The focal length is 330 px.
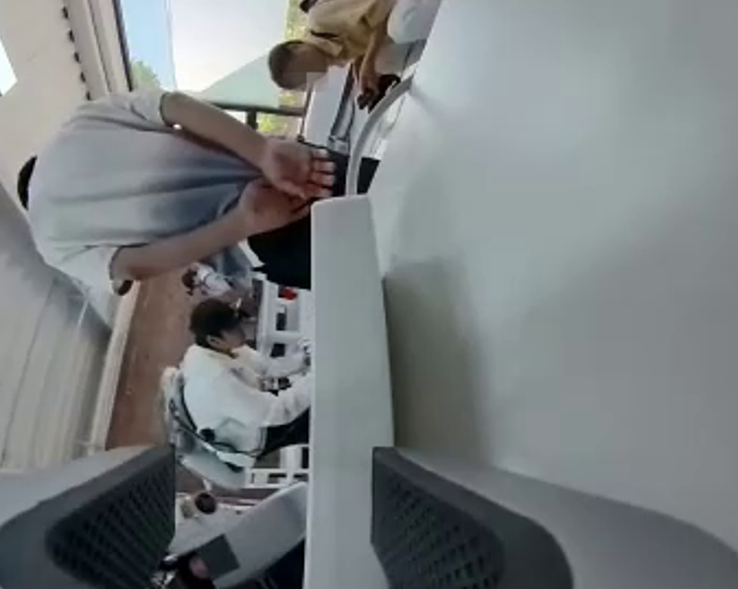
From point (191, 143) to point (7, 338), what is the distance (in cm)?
261.7

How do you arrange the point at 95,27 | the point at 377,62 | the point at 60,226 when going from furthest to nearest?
the point at 95,27, the point at 377,62, the point at 60,226

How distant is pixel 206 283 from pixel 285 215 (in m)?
3.45

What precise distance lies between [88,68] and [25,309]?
246.1 cm

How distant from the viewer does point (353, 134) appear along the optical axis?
2963 mm

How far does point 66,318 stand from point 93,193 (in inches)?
123.23

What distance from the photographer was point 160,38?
2387mm

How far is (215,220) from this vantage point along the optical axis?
2.049ft

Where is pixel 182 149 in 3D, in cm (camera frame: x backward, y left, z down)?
(-57.8, 37.4, -30.8)

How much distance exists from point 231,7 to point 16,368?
384.3 cm

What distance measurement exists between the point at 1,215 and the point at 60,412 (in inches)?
82.50

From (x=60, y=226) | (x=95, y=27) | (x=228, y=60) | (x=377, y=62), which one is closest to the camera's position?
(x=60, y=226)

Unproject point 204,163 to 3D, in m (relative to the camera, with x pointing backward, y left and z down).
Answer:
(-0.598, 0.330, -0.278)

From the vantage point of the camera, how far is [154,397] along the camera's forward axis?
320.2cm

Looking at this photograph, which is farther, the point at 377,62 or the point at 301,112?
the point at 301,112

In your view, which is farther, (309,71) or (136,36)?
(136,36)

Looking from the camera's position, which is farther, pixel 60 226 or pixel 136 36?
pixel 136 36

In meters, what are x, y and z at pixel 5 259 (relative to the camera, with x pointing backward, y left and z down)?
(-1.497, 2.636, -0.253)

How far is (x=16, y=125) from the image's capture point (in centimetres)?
138.4

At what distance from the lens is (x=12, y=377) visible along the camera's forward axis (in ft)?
5.24

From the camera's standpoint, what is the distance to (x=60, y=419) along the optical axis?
228.1cm

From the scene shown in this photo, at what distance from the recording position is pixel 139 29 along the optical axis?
2.22m

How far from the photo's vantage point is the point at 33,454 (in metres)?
1.80
